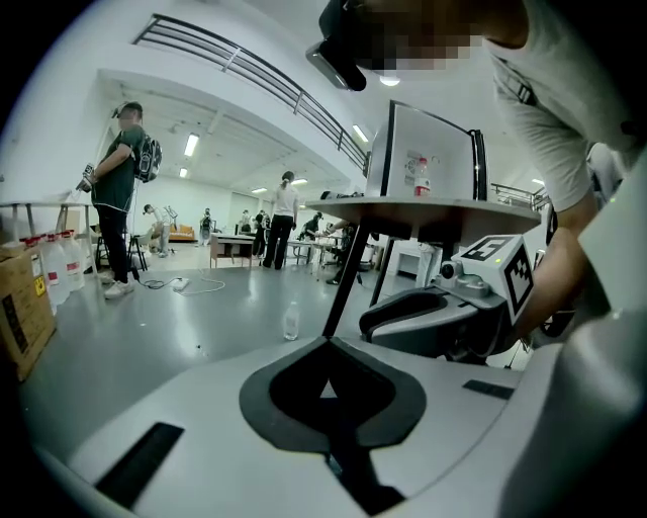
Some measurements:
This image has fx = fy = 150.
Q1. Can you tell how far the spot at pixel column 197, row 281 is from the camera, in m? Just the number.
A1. 1.350

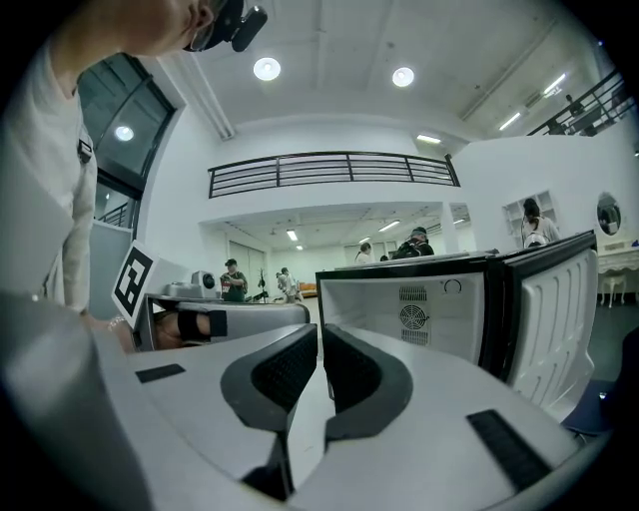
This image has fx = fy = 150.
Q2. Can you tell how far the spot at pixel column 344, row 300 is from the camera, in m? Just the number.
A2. 0.462

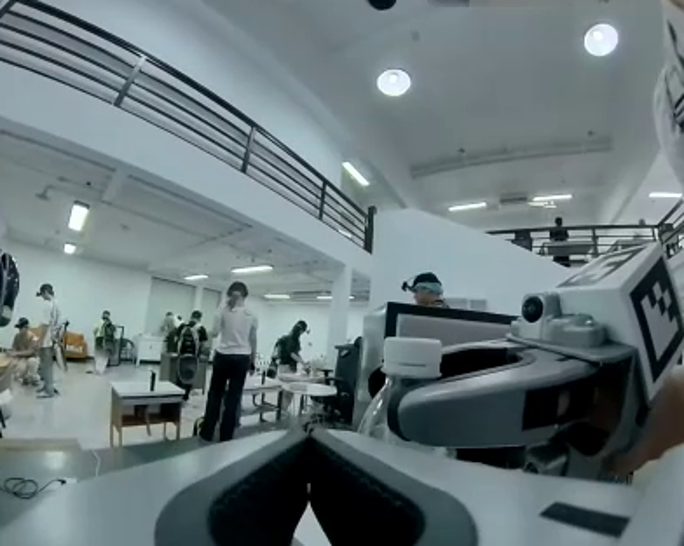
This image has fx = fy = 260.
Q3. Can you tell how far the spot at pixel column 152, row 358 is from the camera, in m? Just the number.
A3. 4.972

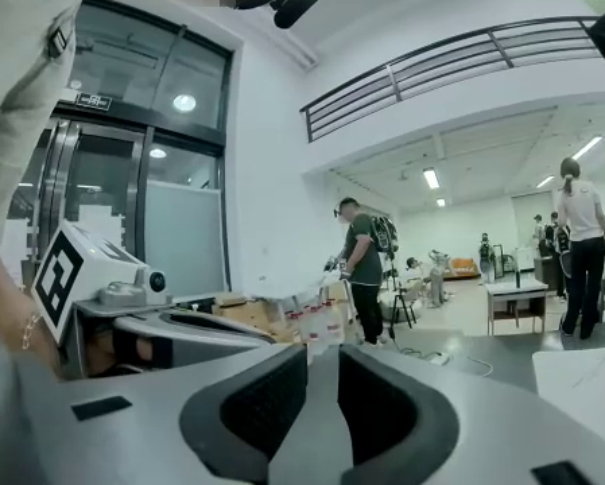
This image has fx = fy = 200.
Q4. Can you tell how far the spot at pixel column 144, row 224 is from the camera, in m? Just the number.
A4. 1.788

